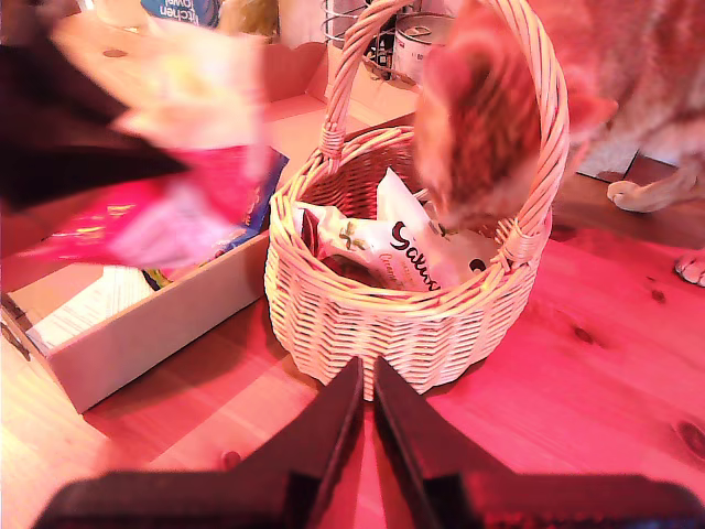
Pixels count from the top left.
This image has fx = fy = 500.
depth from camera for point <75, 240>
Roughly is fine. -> 229 mm
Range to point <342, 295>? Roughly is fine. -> 288 mm
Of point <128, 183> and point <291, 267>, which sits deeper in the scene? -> point <291, 267>
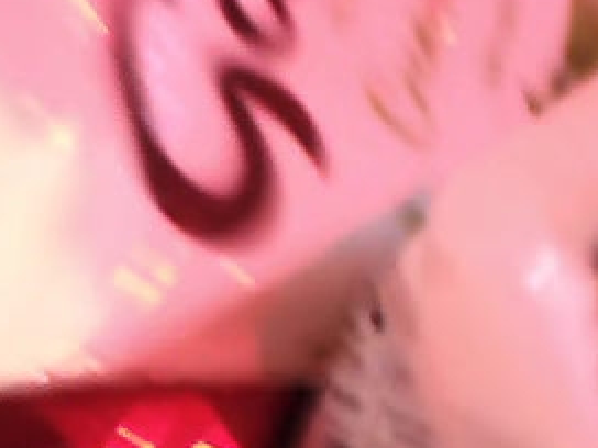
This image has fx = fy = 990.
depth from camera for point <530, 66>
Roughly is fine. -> 118 mm
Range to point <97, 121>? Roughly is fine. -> 100 mm
